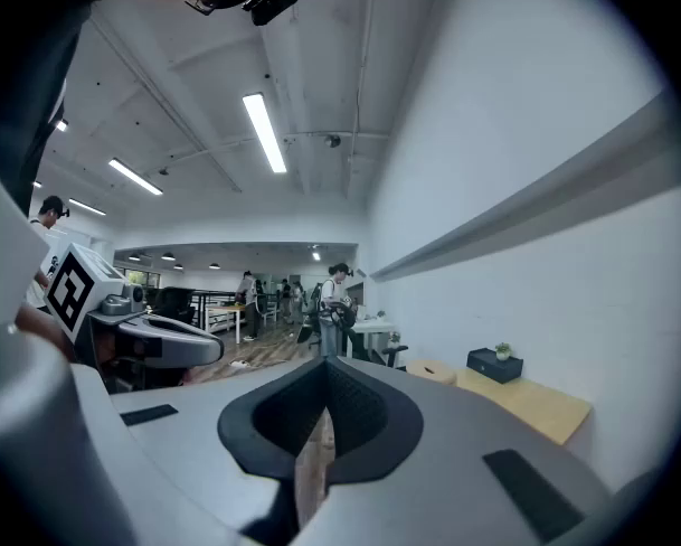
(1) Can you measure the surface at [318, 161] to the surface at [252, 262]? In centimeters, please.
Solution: 337.0 centimeters.
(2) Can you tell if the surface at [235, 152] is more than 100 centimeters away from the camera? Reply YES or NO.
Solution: YES.
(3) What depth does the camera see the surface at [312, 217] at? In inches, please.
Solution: 123.4 inches.
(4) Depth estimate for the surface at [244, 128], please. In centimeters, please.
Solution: 163.6 centimeters.
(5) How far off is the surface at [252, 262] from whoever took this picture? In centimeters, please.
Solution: 453.4 centimeters.
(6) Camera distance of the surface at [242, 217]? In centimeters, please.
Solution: 307.0 centimeters.
